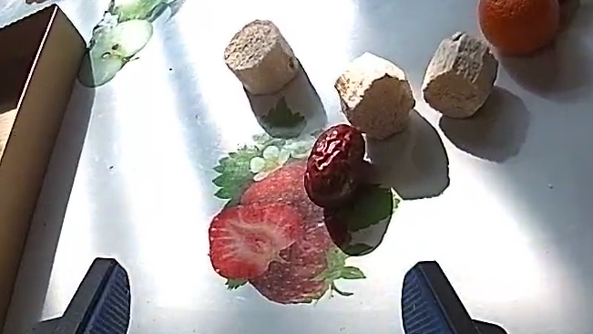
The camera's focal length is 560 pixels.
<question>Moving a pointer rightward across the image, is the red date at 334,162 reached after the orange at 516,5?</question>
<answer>No</answer>
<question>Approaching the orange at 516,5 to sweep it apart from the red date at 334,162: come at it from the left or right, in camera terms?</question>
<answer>Left</answer>
